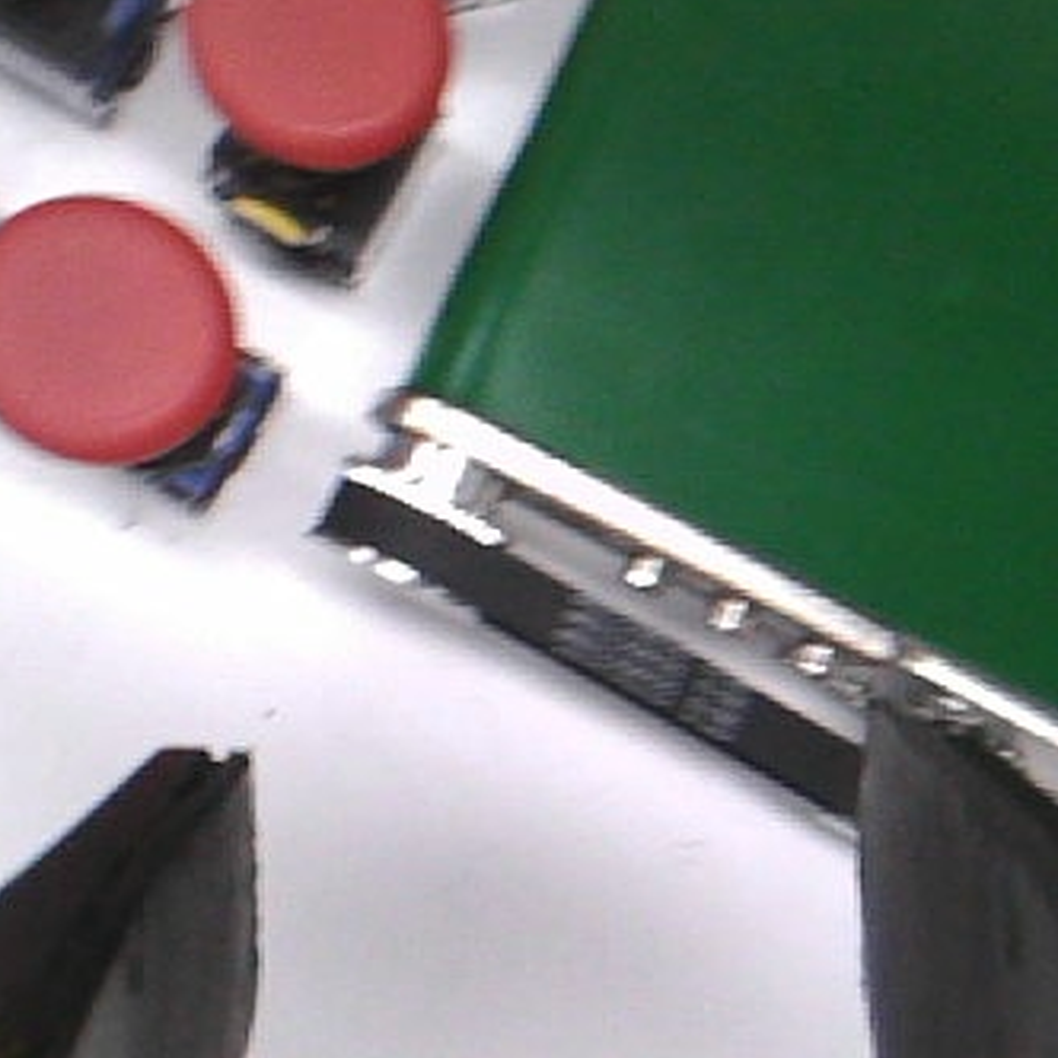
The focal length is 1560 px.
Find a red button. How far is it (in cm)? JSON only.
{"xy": [320, 39], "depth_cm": 22.0}
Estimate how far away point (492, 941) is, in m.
0.28
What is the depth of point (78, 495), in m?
0.28
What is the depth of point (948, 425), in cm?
23.1
